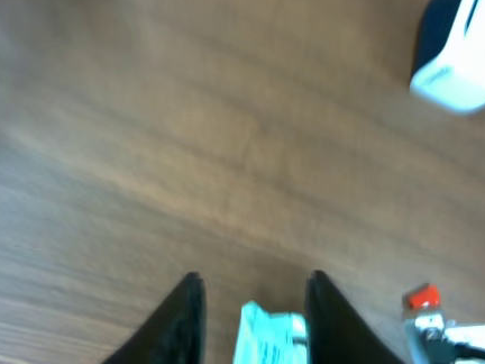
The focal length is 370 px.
<question>Say whether I should move up or down, in my camera's view, to point at the packet at x=274, y=339. Use a full sentence.</question>
<answer>Judging by the wrist camera, the tool tip reaches alignment with the packet at x=274, y=339 by moving down.</answer>
<question>tool tip to the scanner at x=482, y=33, distance please
Round it. Use a full sentence.</question>
<answer>The scanner at x=482, y=33 sits 36 cm from the gripper's fingertips.</answer>
<question>How far in the gripper's pointing direction does the packet at x=274, y=339 lie beyond the fingertips? Round it. Use a full sentence.</question>
<answer>Only counting the approach direction, the packet at x=274, y=339 is forward of the fingertip plane by 11 cm.</answer>
<question>Operator check: the packet at x=274, y=339 left or right of TCP? Use a full sentence.</question>
<answer>To reach the packet at x=274, y=339, the hand has to go right.</answer>
